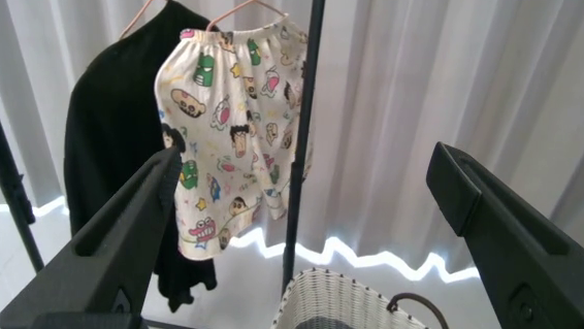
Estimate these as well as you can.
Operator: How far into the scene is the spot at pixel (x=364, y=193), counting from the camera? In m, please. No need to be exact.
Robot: 1.29
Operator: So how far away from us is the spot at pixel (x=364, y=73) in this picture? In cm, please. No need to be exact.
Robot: 102
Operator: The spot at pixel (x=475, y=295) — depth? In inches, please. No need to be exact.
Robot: 53
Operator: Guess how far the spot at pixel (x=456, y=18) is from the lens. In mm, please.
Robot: 900
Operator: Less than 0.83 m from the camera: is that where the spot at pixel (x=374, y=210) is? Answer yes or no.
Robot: no
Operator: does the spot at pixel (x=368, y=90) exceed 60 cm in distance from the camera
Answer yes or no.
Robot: yes
